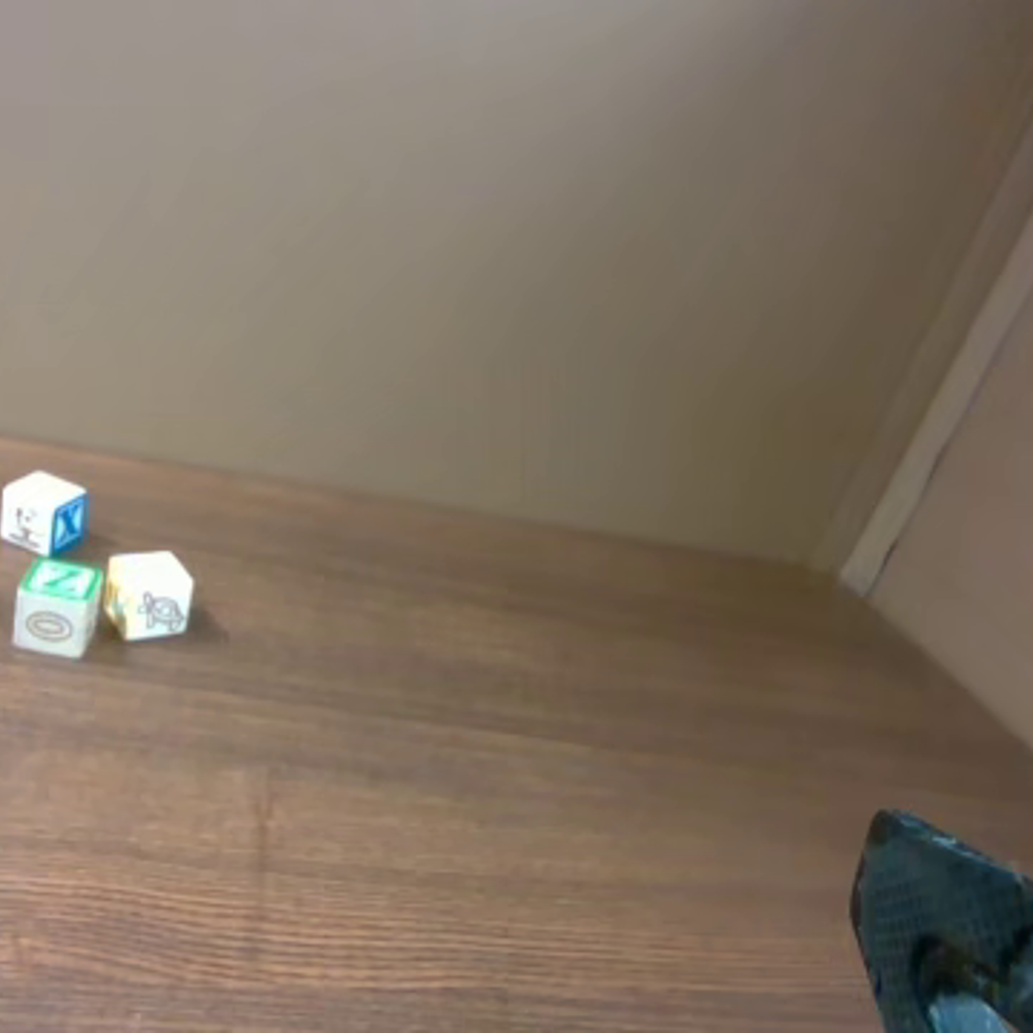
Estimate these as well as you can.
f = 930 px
Which direction, left or right, would a camera pan that heads toward the white cube at pixel (150, 583)?
Answer:
Left.
Should the camera swing left or right to bring the green-faced cube at pixel (61, 586) toward the centre of the view?
Answer:
Left.
